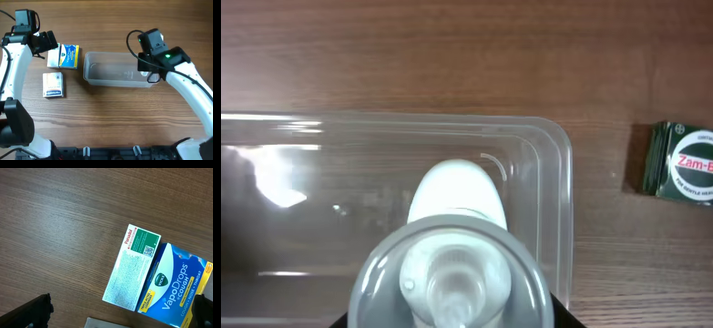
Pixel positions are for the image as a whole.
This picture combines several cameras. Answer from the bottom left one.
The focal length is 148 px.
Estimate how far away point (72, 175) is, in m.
0.24
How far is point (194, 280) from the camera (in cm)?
21.8
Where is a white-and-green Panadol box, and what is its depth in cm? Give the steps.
Pixel: (131, 267)
Opposite edges: (117, 305), (145, 230)
Apparent size = sqrt((145 - 117)^2 + (305 - 230)^2) = 80 px
Physical size ≈ 11.8 cm
Depth = focal length * physical size / apparent size = 148 * 11.8 / 80 = 21.8 cm
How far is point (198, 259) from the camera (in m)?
0.22
